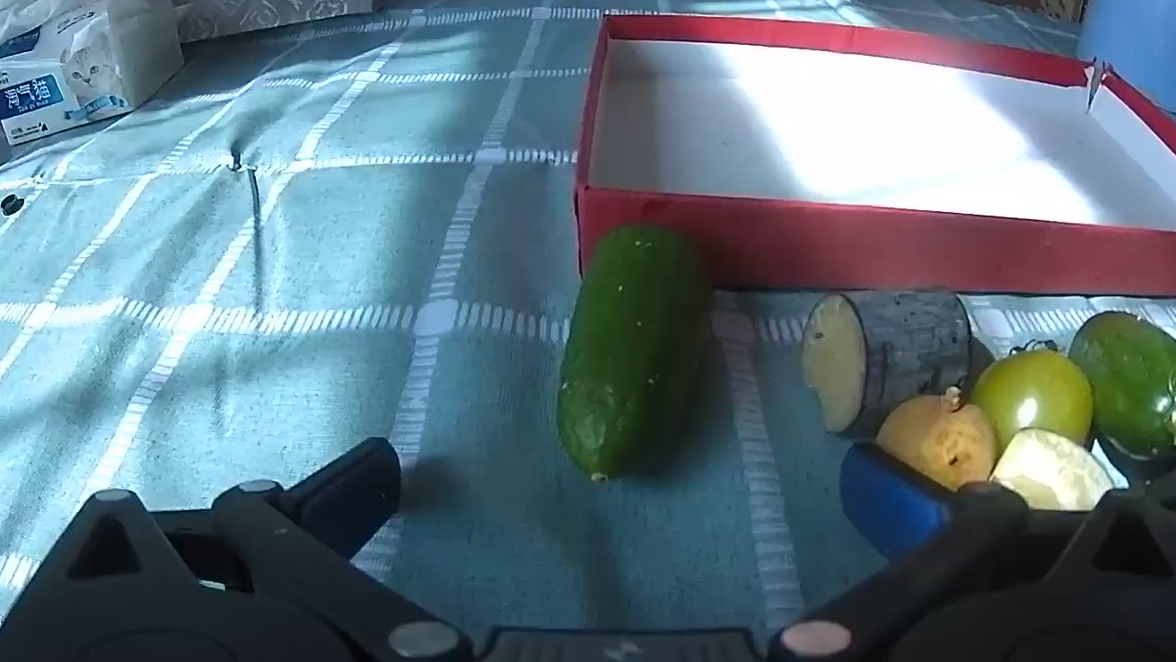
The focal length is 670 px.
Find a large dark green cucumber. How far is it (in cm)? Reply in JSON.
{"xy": [644, 300], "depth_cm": 16.0}
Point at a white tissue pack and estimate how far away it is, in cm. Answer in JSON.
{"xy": [70, 48], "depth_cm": 30.1}
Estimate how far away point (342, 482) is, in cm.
11.0
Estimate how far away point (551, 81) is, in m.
0.34
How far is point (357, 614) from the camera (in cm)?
6.2
